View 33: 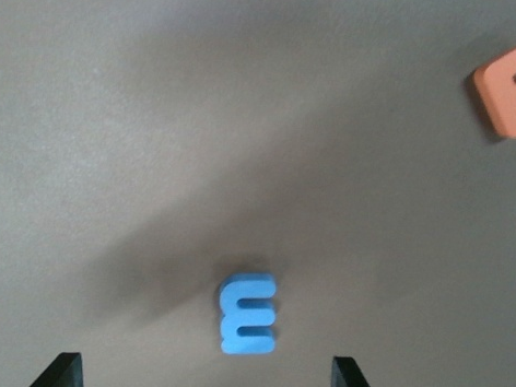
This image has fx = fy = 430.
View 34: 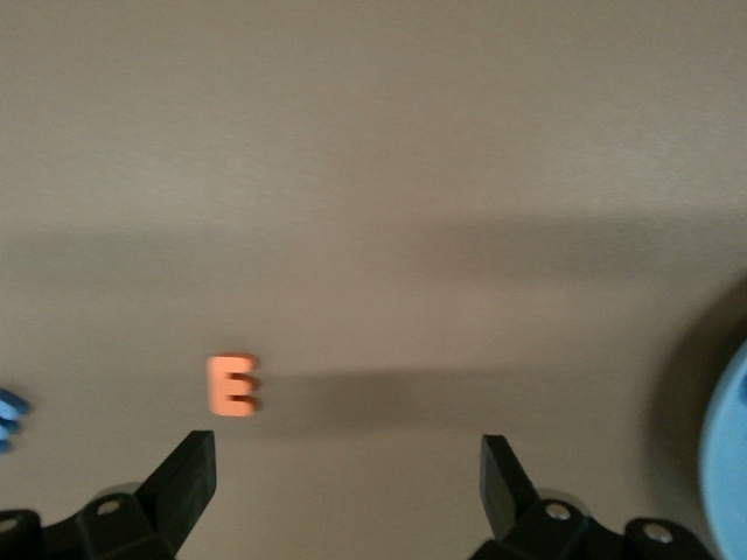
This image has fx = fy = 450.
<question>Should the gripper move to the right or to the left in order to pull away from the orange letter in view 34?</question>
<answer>Right.</answer>
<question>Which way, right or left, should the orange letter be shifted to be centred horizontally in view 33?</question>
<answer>Left.</answer>
